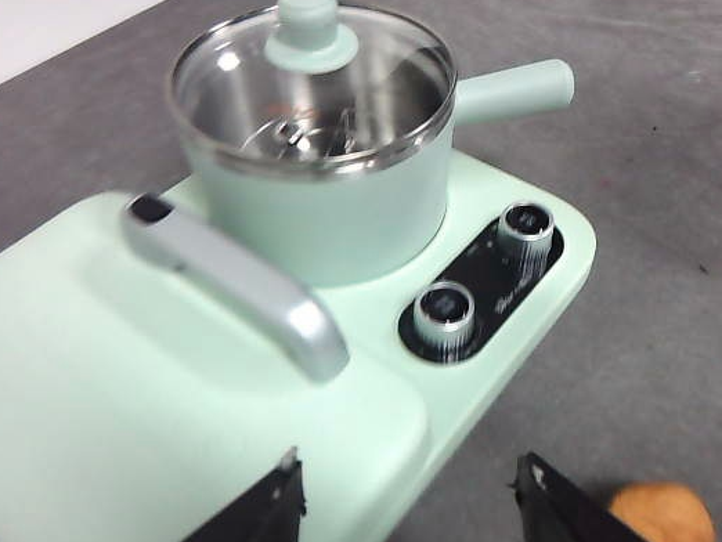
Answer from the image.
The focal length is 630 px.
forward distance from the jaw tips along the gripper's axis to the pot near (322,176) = 20.6 cm
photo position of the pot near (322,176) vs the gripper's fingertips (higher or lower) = higher
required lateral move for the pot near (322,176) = left
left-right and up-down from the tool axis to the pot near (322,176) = left: 4.4 cm / up: 3.2 cm
